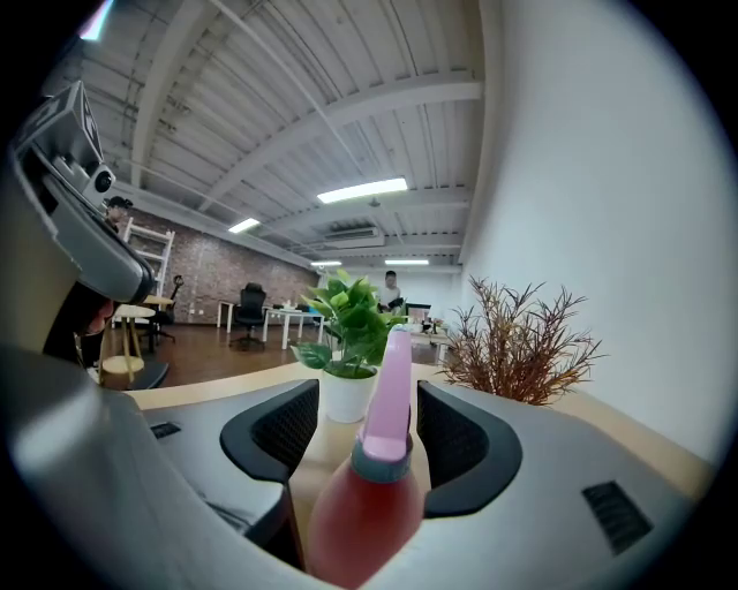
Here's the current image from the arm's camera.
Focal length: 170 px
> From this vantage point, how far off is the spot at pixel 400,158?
2.07m
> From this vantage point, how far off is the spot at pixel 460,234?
3.98m
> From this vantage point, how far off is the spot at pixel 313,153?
2.07m
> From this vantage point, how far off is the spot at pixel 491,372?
0.21m
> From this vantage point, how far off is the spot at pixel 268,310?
3.48m
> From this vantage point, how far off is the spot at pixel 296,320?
5.64m
